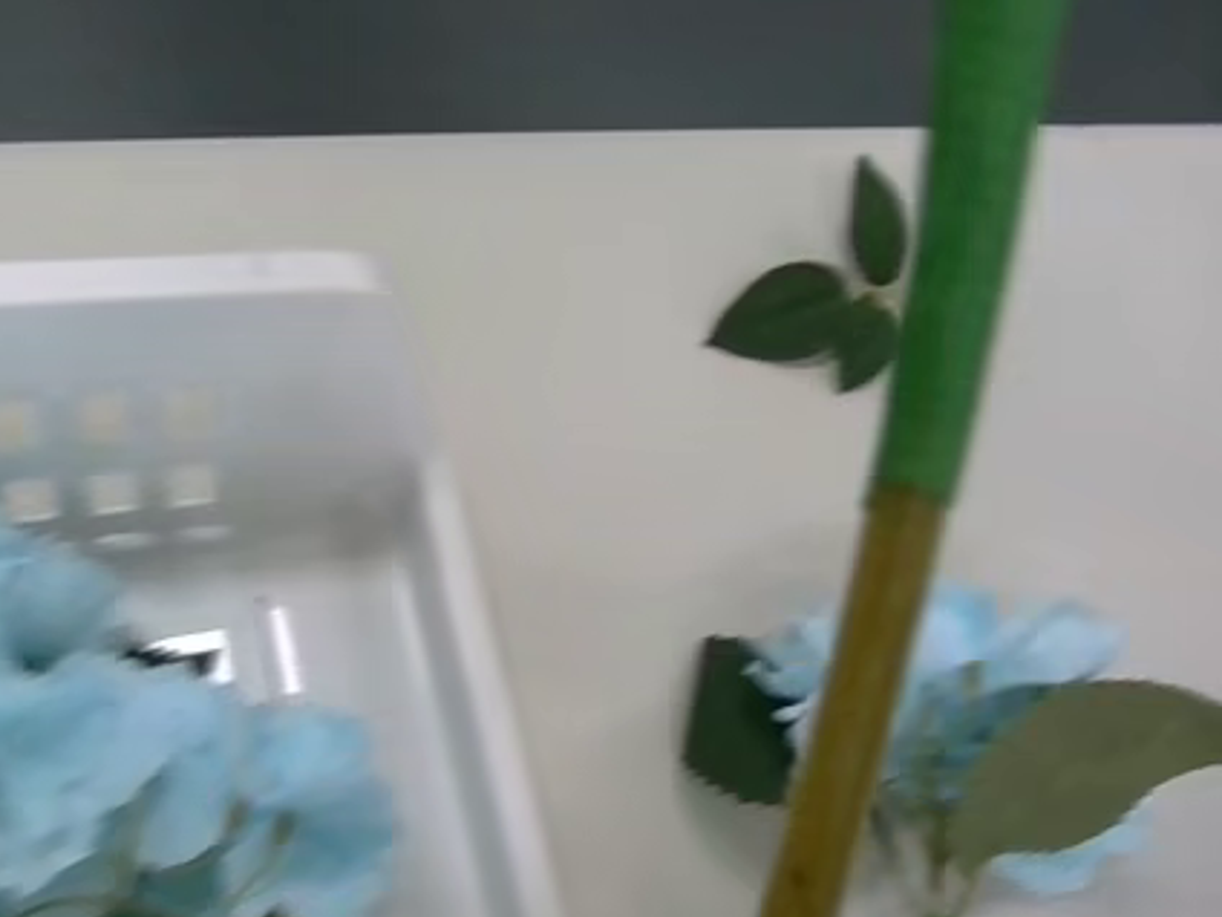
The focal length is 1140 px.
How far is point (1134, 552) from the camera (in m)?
0.514
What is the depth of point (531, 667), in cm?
41.7
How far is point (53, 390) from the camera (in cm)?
32.0
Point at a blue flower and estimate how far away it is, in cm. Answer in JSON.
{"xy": [969, 673], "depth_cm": 36.8}
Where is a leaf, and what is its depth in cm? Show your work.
Position in the image: (802, 309)
Opposite edges: (741, 295), (835, 332)
Size in pixels = sqrt((835 - 741)**2 + (332 - 295)**2) = 101 px
Real size ~ 4.8 cm
Depth = focal length * real size / size in pixels = 1140 * 4.8 / 101 = 54.2 cm
